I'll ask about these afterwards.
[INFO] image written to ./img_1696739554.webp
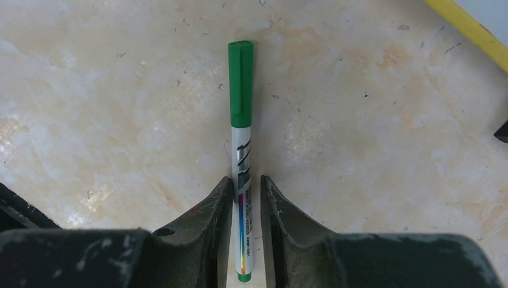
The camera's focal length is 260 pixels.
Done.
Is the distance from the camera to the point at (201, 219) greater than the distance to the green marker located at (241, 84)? nope
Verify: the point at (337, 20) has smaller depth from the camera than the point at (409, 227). yep
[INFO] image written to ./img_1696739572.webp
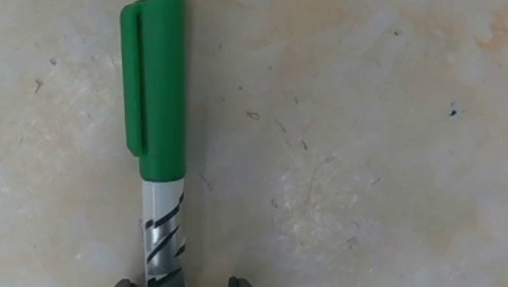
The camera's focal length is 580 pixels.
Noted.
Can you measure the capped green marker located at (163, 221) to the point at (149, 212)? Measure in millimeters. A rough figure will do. 4 mm
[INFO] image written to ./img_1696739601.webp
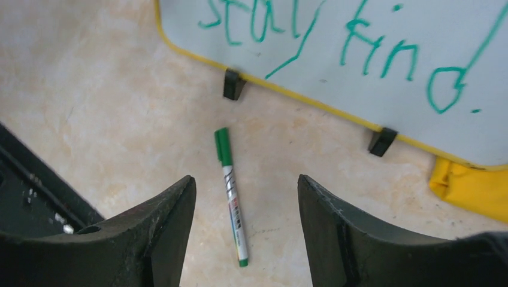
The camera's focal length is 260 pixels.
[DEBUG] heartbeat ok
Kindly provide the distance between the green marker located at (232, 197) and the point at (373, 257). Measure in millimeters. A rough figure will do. 209 mm
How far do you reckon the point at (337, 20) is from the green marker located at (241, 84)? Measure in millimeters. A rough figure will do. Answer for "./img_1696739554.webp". 57 mm
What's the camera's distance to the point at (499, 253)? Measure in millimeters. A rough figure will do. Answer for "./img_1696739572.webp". 153 mm
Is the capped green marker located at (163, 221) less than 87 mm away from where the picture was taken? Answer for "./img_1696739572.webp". nope
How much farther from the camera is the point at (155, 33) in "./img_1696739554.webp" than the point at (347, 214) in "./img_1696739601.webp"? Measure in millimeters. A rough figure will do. 40 mm
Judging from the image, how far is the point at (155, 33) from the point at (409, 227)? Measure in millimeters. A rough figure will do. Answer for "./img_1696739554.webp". 185 mm
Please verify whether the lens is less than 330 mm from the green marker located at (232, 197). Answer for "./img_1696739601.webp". yep
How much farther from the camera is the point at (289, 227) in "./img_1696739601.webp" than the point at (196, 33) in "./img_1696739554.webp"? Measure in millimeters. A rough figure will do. 133 mm
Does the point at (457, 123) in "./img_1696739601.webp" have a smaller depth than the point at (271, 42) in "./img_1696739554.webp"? nope
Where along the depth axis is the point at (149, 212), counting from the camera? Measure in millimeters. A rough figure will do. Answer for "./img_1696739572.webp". 136 mm
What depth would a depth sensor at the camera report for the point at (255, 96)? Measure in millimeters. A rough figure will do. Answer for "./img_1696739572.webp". 140 mm
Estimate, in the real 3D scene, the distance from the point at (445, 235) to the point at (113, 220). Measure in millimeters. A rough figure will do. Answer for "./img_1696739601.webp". 289 mm
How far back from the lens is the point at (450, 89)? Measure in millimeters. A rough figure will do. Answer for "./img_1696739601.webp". 194 mm
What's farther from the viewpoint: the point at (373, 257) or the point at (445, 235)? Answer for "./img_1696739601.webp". the point at (445, 235)
